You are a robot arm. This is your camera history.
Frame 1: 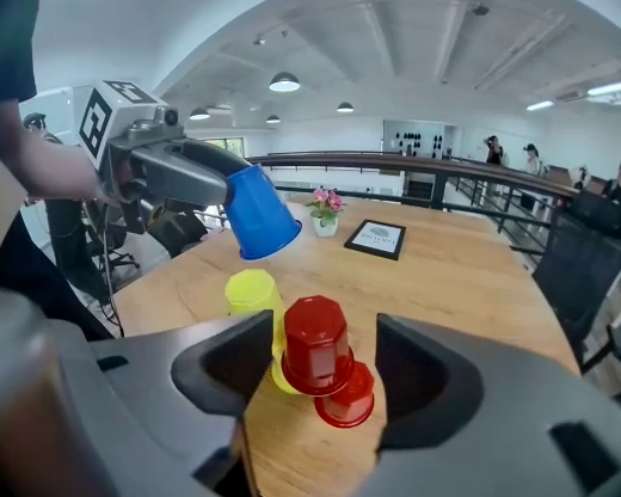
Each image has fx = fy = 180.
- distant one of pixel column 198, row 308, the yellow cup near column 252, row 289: pixel column 198, row 308
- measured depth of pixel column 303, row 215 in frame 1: 28.8 in
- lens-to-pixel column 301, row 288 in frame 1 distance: 15.1 in
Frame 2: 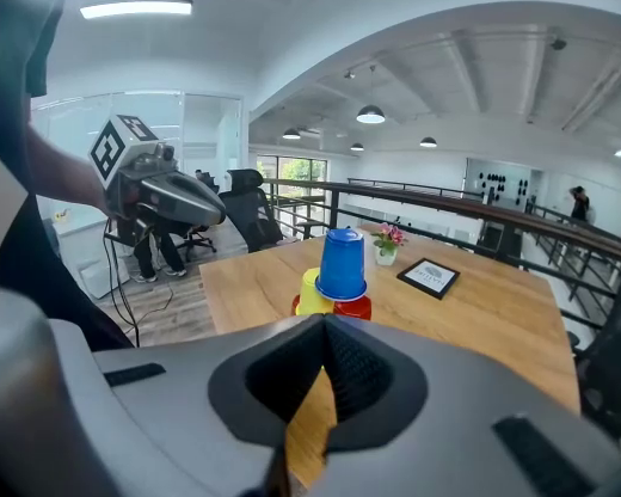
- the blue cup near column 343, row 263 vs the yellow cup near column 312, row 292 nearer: the blue cup
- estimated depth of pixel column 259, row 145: 191.2 in
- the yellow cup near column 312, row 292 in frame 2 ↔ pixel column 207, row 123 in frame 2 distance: 154.1 in
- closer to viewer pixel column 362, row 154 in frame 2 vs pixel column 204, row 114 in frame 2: pixel column 204, row 114 in frame 2
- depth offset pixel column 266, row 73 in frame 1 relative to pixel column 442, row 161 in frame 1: 105.2 in
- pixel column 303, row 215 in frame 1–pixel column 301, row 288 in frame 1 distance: 16.2 in
